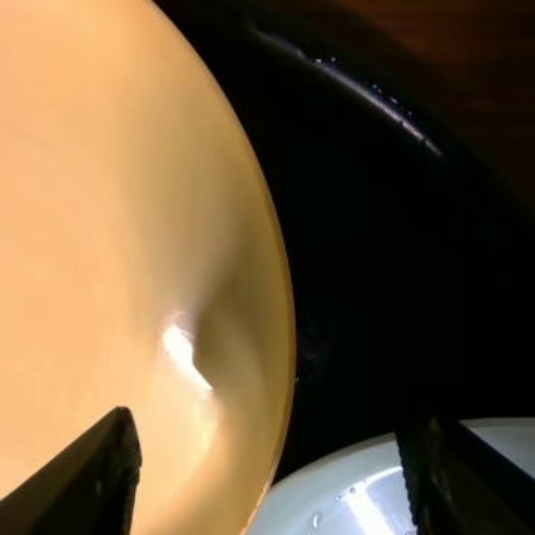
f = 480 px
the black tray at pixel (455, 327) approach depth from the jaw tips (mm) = 28
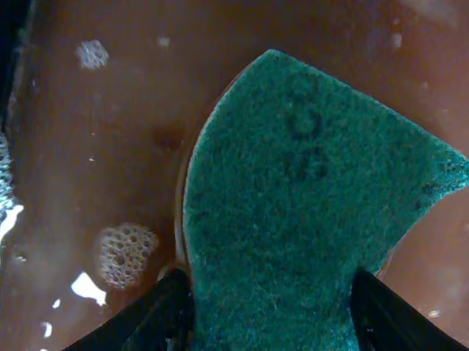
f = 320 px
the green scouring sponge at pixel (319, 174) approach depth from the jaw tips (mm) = 9
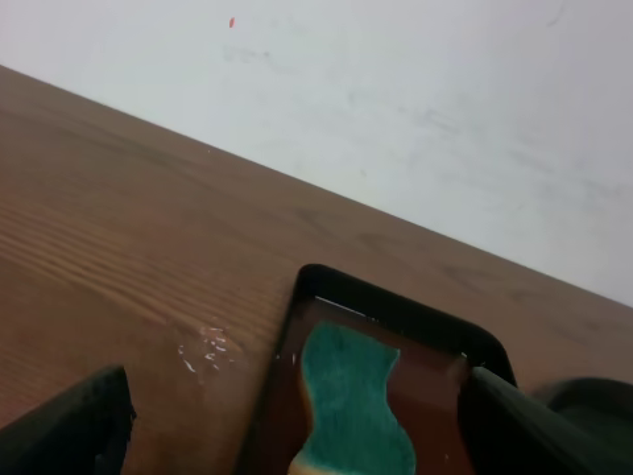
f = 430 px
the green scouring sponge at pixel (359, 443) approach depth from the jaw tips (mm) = 104
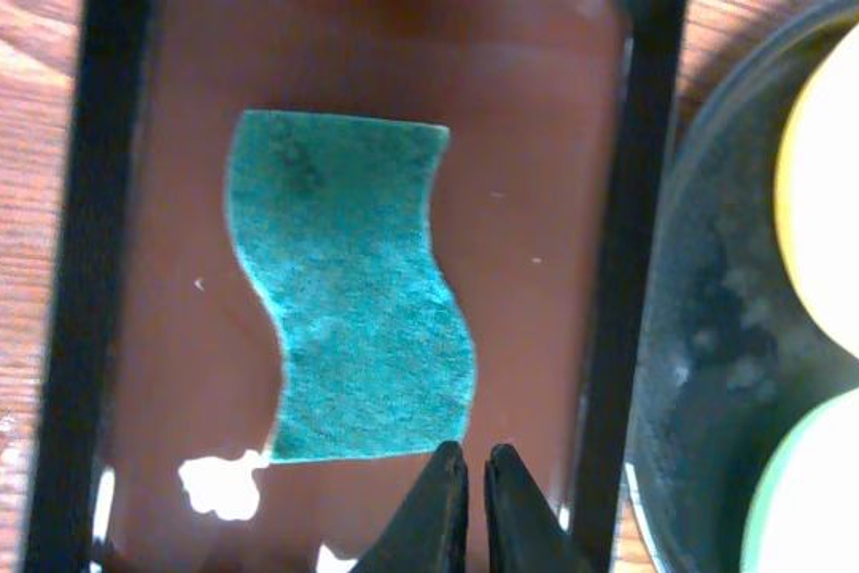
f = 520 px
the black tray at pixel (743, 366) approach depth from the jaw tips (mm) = 133
